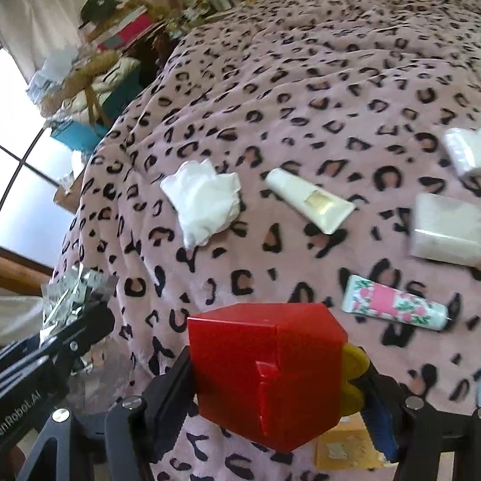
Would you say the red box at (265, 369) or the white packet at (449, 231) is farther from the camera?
white packet

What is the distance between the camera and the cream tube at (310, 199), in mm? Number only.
273

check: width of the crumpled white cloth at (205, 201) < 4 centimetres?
nope

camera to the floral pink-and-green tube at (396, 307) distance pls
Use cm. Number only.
22.6

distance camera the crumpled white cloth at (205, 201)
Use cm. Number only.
28.2

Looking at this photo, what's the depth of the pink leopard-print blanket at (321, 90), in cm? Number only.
34.0

